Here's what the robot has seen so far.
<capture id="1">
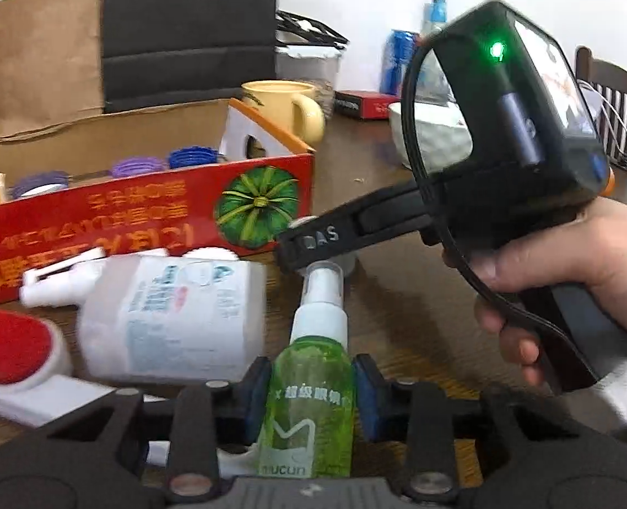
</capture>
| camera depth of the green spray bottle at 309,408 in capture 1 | 0.123 meters |
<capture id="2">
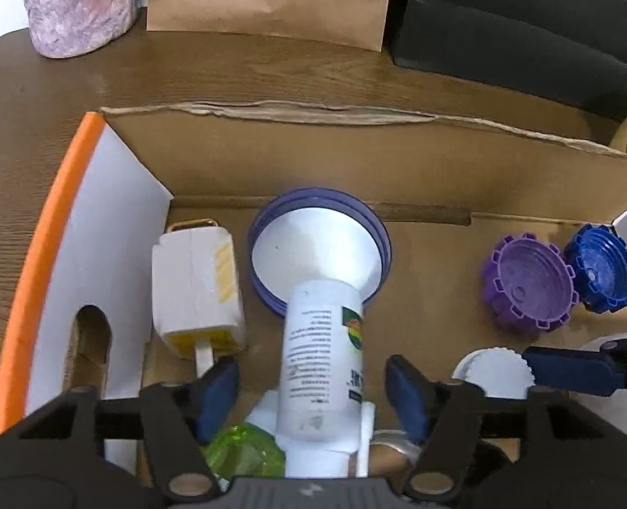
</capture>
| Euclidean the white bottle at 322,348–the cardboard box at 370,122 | 0.099 meters |
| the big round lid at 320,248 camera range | 0.201 meters |
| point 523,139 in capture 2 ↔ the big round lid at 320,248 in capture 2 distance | 0.116 meters |
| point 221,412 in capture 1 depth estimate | 0.097 meters |
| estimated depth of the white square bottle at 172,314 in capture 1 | 0.166 meters |
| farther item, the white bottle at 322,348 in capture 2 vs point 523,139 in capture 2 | point 523,139 in capture 2 |
